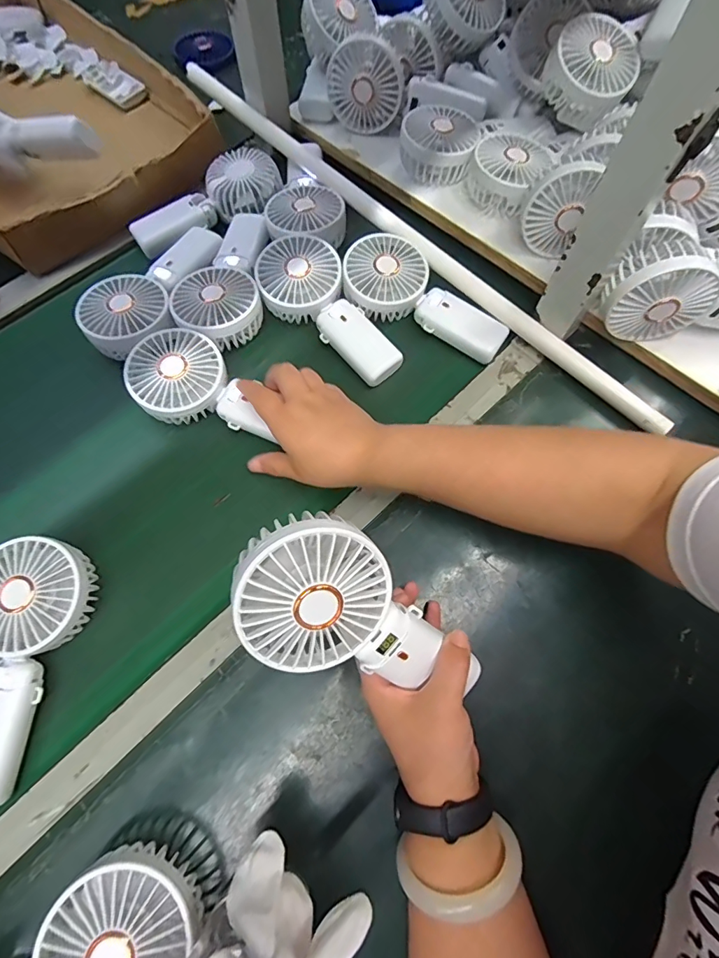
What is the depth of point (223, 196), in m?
0.509
